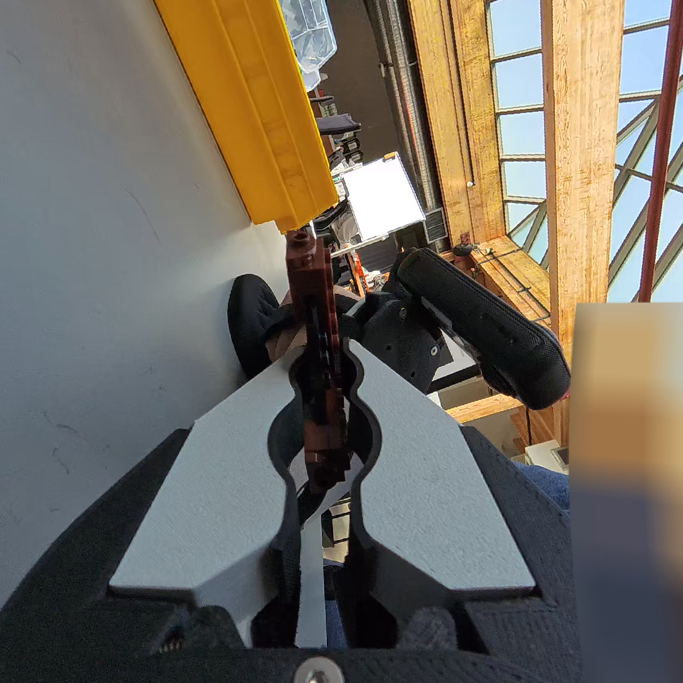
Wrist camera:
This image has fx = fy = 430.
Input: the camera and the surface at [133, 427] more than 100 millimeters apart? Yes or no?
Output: Yes
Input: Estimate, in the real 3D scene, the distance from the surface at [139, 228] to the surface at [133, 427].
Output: 11.8 centimeters
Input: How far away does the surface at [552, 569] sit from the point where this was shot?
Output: 6.4 centimeters
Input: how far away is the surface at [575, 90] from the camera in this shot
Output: 409.9 centimeters
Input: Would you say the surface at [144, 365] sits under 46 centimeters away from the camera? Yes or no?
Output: Yes
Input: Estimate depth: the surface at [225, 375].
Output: 28.5 centimeters
